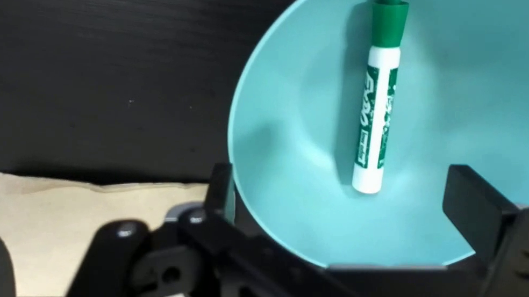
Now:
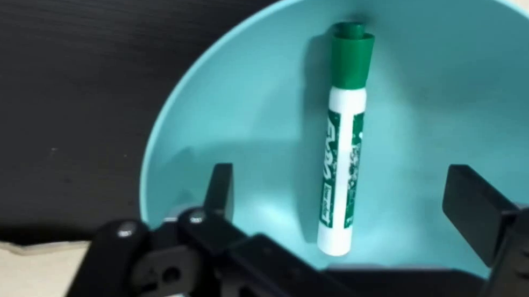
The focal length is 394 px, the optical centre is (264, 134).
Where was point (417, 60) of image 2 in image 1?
[443, 23]
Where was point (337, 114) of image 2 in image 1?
[376, 69]
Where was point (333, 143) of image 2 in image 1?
[371, 94]
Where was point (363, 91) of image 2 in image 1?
[398, 49]
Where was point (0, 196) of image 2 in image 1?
[83, 143]
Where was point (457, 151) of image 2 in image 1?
[473, 105]
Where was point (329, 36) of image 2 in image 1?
[371, 3]
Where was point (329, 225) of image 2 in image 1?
[364, 166]
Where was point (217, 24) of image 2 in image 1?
out of view
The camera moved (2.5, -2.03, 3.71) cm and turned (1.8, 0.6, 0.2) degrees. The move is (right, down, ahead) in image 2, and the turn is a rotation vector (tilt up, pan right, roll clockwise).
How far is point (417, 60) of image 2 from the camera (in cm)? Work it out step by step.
In image 1: (443, 23)
Lens distortion: small
With the camera's turn undone = (443, 23) rotated by (-1.8, -0.6, -0.2) degrees = (436, 36)
Shift in y = 36 − 60 = -24 px
Pixels from centre = 36 − 134 = -98 px
Depth = (focal length × move down − pixels from centre × move ahead) ÷ shift = (394 × (-2.03) − (-98) × 3.71) ÷ (-24) = (-799.82 − (-363.58)) ÷ (-24) = -436.24 ÷ (-24) = 18.2 cm
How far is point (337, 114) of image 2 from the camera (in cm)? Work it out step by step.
In image 1: (376, 69)
Lens distortion: small
With the camera's turn undone = (376, 69) rotated by (-1.8, -0.6, -0.2) degrees = (371, 81)
Shift in x = 371 − 337 = 34 px
Pixels from centre = 371 − 264 = 107 px
Depth = (focal length × move right − pixels from centre × move ahead) ÷ shift = (394 × 2.5 − 107 × 3.71) ÷ 34 = (985 − 396.97) ÷ 34 = 588.03 ÷ 34 = 17.3 cm
